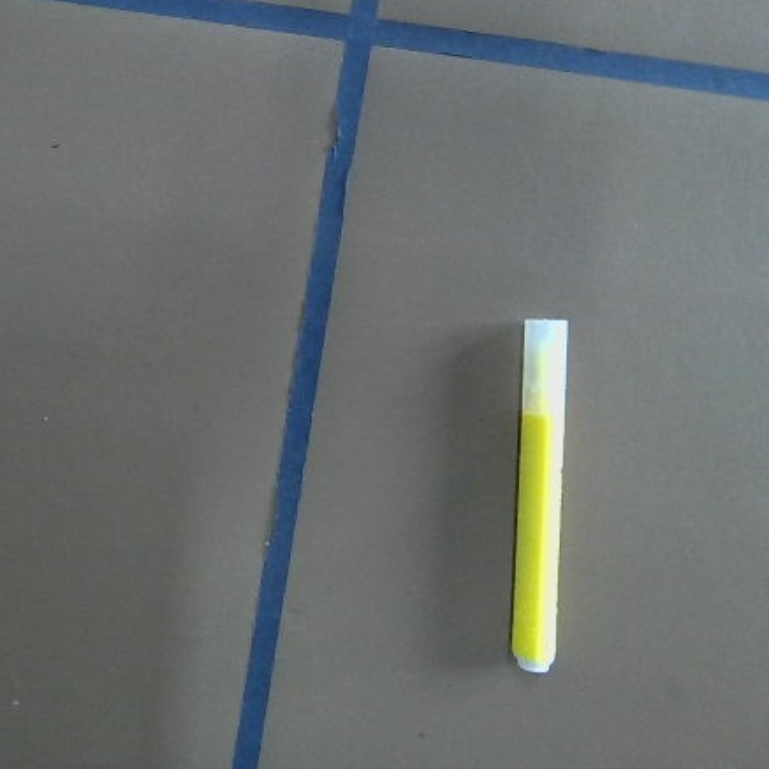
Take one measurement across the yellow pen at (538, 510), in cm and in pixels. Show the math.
Physical span ~ 13.4 cm
Edge pixels: (532, 671), (546, 321)
Span in the image = sqrt((546 - 532)**2 + (671 - 321)**2) = 350 px
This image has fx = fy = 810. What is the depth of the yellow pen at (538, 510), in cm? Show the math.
Depth = focal length * physical span / span in the image = 810 * 13.4 / 350 = 31.0 cm
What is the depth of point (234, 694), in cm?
32.1
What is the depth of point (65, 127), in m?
0.32
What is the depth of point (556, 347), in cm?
30.9
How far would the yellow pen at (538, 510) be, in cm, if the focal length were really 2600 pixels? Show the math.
Depth = focal length * physical span / span in the image = 2600 * 13.4 / 350 = 99.5 cm
